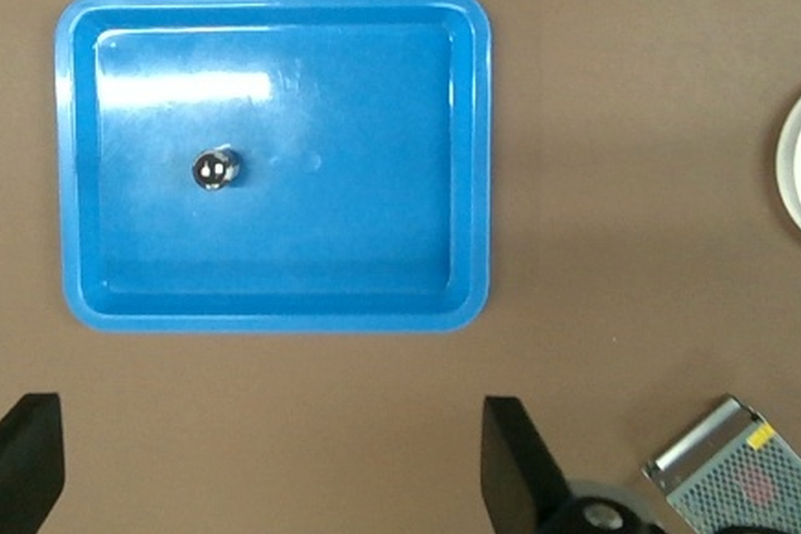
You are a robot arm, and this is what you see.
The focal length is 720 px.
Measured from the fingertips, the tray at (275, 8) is 425 mm away.
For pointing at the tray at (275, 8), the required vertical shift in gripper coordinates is up.
